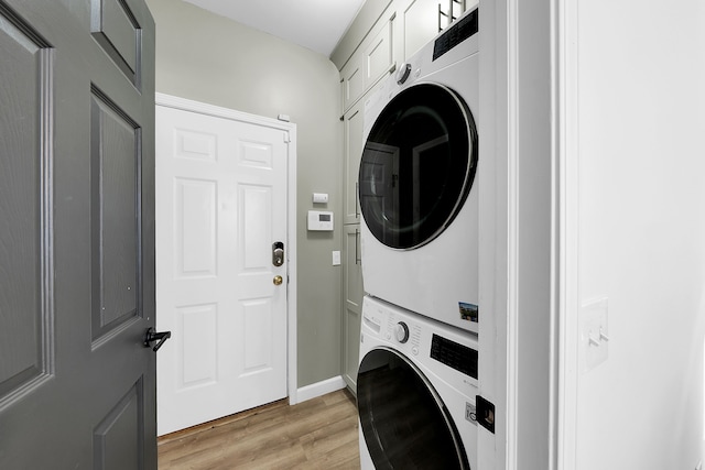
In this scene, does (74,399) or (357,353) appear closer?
(74,399)

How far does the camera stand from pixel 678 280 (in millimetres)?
707

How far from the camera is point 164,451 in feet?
4.82

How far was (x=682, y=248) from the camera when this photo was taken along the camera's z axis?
72cm

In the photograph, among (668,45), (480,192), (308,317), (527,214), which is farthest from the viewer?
(308,317)

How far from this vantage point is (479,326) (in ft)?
1.63

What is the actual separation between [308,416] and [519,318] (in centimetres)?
181

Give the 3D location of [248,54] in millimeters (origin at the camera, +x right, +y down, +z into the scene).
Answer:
(-700, -1216, 1792)

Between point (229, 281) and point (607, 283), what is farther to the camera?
point (229, 281)

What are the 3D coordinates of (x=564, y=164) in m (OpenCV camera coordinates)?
(0.30, -0.10, 0.37)

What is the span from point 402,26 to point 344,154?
885mm

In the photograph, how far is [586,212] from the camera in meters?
0.44

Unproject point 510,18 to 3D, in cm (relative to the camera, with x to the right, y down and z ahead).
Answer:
(24, -33, 41)

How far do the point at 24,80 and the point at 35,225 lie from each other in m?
0.23

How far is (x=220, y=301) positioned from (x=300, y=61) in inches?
70.2

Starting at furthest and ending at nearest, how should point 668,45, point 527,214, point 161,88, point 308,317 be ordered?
point 308,317, point 161,88, point 668,45, point 527,214

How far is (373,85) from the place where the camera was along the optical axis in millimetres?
1649

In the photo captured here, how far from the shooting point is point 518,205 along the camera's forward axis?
1.34 ft

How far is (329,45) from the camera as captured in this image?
1.97 m

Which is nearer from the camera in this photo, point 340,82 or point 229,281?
point 229,281

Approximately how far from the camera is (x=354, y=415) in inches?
69.6

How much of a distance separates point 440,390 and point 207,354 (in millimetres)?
1551

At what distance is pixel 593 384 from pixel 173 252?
187 centimetres
